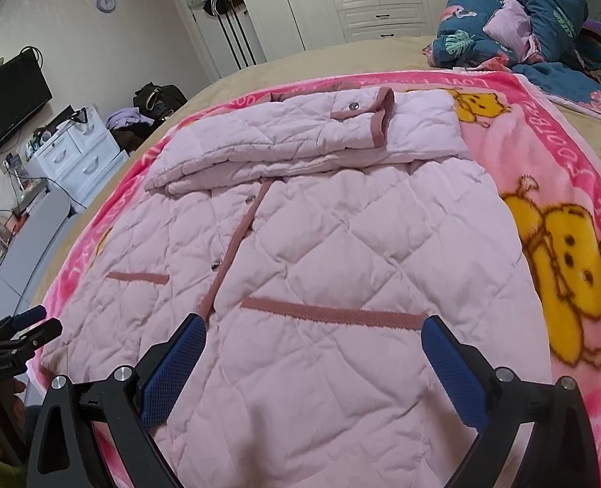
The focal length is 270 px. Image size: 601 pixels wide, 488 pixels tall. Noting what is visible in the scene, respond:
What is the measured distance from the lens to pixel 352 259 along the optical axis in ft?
0.68

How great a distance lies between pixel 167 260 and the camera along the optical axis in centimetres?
28.3

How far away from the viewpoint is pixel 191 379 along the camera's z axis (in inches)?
6.77

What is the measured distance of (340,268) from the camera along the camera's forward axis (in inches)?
8.11

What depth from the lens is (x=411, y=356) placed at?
143mm

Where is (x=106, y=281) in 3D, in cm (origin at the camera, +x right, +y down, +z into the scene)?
(-27.2, 5.2, 29.6)

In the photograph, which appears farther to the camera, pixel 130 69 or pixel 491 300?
pixel 130 69

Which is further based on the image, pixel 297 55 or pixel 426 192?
pixel 297 55

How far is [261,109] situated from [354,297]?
0.34m

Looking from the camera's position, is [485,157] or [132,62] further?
[132,62]

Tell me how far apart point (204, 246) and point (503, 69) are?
84.2 centimetres

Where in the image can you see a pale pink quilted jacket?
(338, 262)

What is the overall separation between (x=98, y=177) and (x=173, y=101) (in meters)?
1.03

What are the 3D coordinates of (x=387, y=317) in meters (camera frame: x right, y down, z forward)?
(0.058, 0.049, 0.166)

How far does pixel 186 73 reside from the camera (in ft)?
8.14

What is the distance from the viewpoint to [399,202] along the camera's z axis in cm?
23.6

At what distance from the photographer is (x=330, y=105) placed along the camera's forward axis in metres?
0.35

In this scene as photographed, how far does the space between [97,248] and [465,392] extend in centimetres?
58.7

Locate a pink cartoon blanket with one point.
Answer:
(576, 228)
